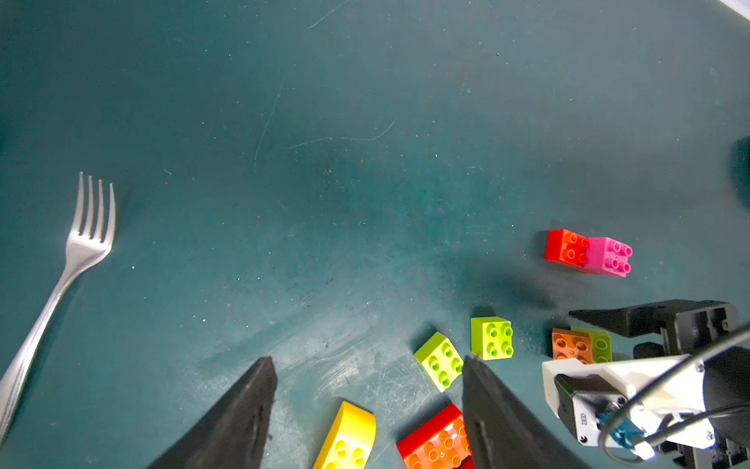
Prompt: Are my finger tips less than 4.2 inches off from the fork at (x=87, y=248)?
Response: No

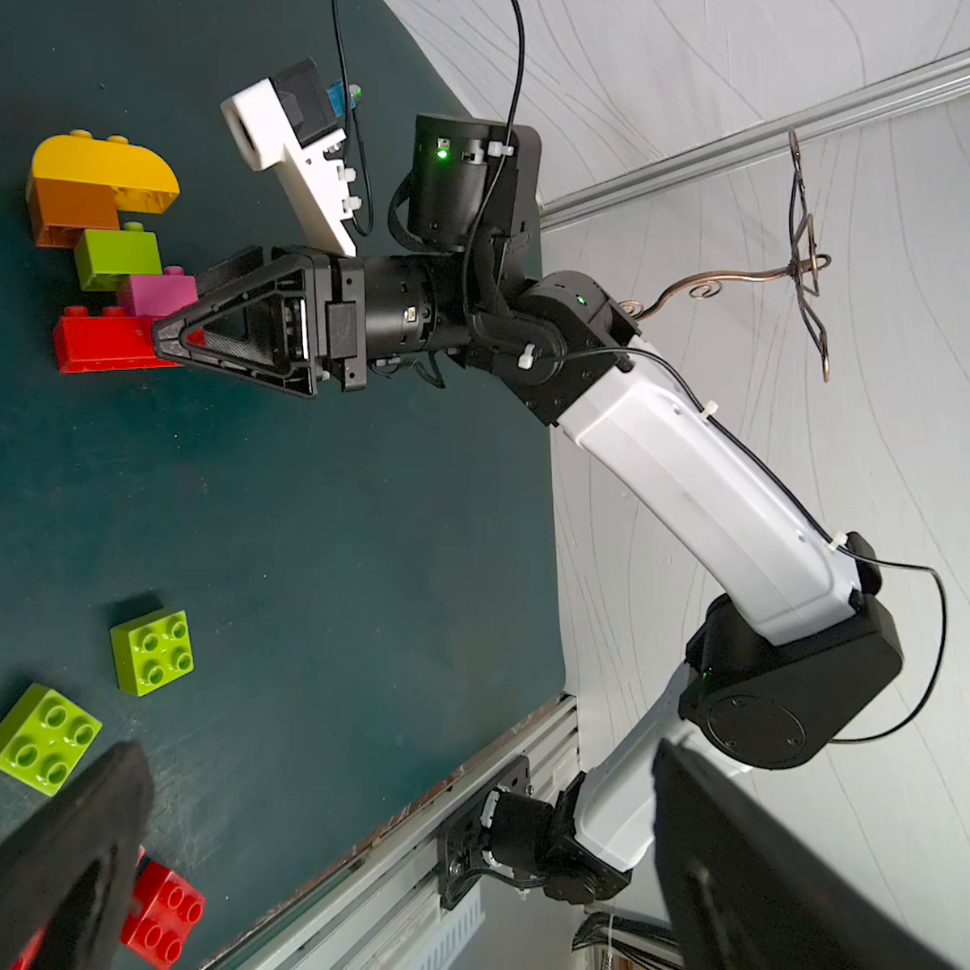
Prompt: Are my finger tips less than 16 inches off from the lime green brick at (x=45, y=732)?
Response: Yes

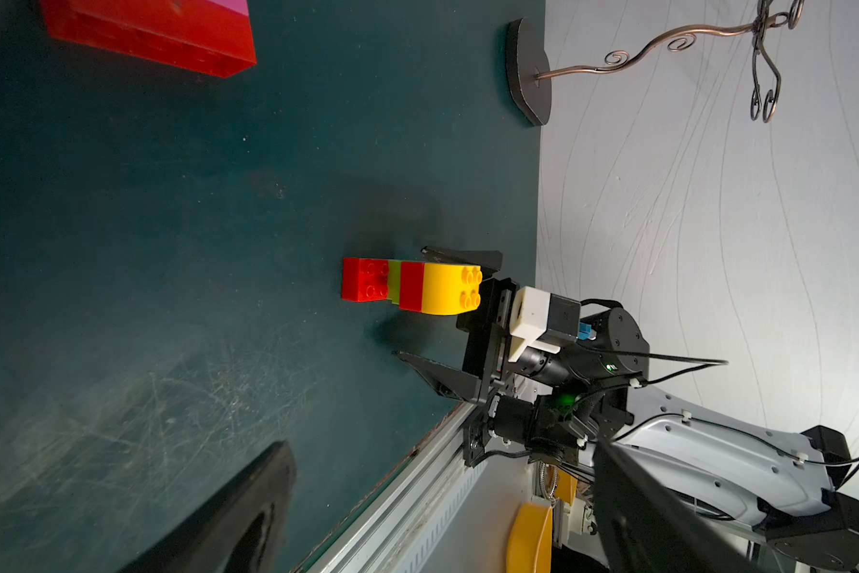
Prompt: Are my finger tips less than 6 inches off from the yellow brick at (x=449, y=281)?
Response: Yes

